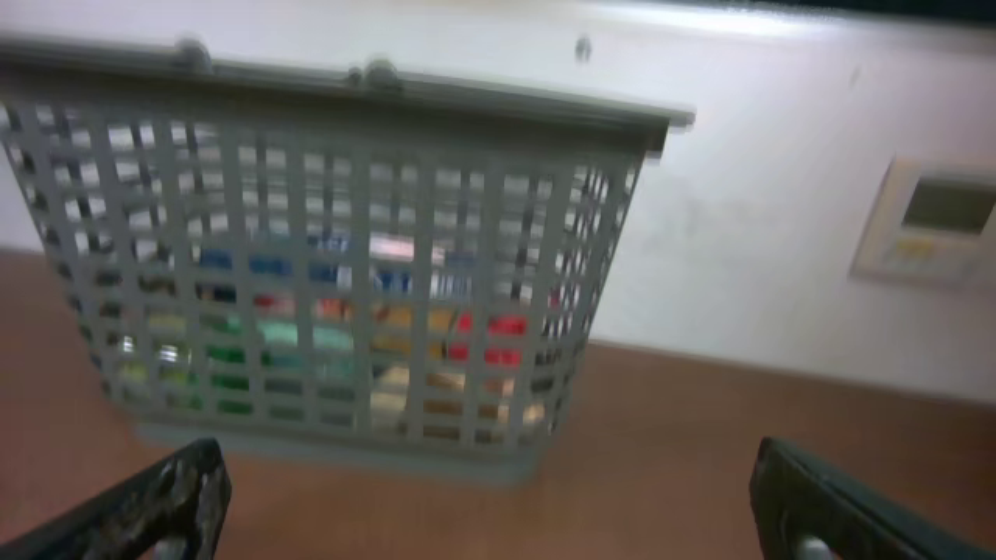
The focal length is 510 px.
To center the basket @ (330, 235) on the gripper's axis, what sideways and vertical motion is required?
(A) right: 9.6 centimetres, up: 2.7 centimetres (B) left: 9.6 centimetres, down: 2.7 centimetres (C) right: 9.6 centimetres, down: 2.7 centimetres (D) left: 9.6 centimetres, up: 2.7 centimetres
B
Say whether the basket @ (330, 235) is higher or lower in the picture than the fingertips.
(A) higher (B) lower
A
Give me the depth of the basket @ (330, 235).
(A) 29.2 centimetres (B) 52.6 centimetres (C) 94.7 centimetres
A
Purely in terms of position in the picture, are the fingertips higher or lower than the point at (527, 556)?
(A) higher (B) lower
A
